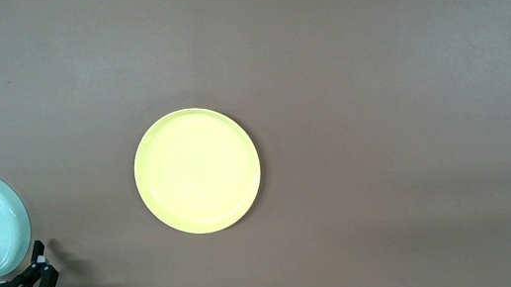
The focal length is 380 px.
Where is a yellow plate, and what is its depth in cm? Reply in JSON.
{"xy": [197, 162], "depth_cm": 56.1}
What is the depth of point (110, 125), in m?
0.566
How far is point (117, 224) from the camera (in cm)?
58.9
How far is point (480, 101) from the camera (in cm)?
53.4
